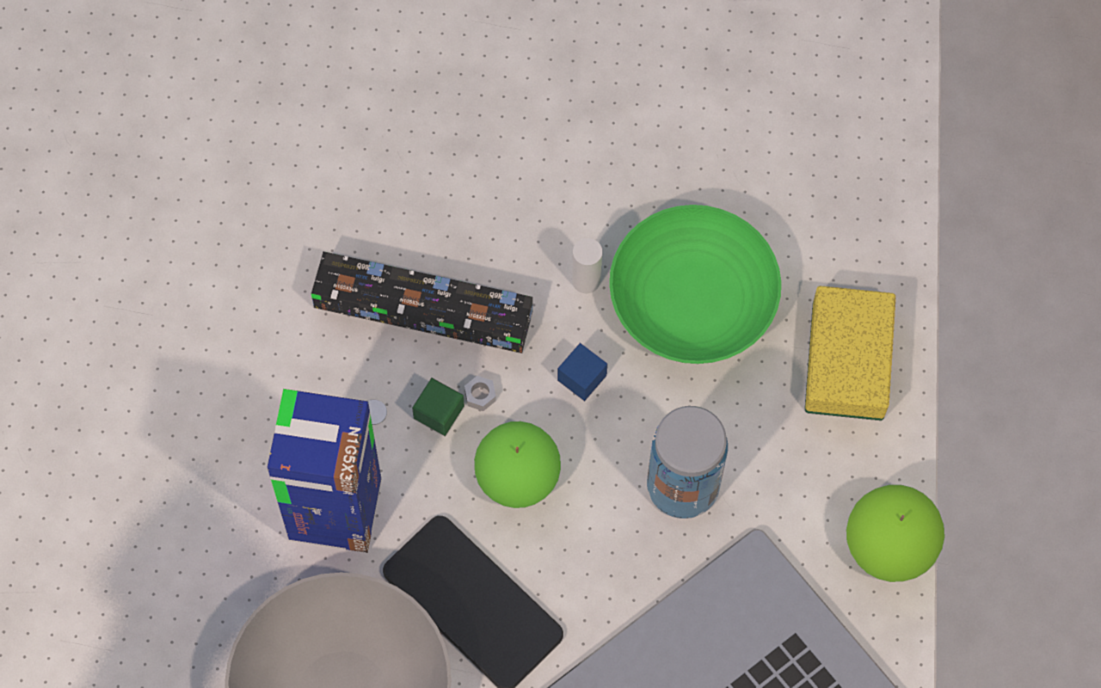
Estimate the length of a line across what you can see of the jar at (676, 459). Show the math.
True span: about 6.3 cm
Opposite edges: (650, 454), (723, 469)
Span in the image = sqrt((723 - 650)^2 + (469 - 454)^2) = 75 px
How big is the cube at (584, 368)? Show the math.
True span: about 3.9 cm
Opposite edges: (568, 388), (596, 355)
Span in the image = sqrt((596 - 568)^2 + (388 - 355)^2) = 43 px
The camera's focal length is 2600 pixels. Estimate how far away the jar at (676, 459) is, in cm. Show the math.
Distance from the camera = focal length * true span / span in the image = 2600 * 6.3 / 75 = 218.4 cm
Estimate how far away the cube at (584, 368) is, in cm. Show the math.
Distance from the camera = focal length * true span / span in the image = 2600 * 3.9 / 43 = 235.8 cm
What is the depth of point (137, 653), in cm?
224.0
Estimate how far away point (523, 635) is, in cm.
223.9
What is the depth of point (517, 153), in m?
2.42
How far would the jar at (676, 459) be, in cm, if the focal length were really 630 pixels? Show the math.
Distance from the camera = focal length * true span / span in the image = 630 * 6.3 / 75 = 52.9 cm
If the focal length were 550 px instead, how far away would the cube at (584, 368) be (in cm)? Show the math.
Distance from the camera = focal length * true span / span in the image = 550 * 3.9 / 43 = 49.9 cm
